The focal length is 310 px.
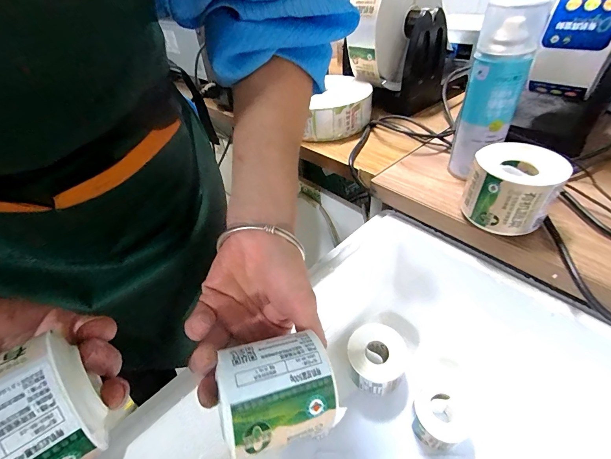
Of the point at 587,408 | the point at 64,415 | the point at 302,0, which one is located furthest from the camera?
the point at 587,408

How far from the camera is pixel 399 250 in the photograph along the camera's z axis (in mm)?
420

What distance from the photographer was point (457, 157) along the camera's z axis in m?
0.371

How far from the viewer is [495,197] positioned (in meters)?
0.278

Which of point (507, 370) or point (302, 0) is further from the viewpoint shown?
point (507, 370)

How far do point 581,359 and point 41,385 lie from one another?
422 millimetres

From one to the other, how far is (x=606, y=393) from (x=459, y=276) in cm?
16.2

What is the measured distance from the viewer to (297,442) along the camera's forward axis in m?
0.412

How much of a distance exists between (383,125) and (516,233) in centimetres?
26.9

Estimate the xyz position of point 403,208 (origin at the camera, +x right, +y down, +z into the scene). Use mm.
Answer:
(121, -25, 375)

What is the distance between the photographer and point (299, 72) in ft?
0.838

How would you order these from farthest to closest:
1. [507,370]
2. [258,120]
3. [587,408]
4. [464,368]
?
[464,368] → [507,370] → [587,408] → [258,120]

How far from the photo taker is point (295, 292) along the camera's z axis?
8.23 inches

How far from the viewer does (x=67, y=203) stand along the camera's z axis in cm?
30.4

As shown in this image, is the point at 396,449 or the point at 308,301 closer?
the point at 308,301

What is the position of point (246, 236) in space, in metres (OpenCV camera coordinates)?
(-0.043, 0.005, 0.224)

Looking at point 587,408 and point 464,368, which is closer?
point 587,408

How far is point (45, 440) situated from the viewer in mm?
131

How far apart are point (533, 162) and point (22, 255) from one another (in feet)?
1.939

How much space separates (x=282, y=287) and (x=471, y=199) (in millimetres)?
217

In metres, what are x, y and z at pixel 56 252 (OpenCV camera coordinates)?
(-0.327, 0.030, 0.402)

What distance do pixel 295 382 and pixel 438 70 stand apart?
567 millimetres

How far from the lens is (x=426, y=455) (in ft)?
1.281
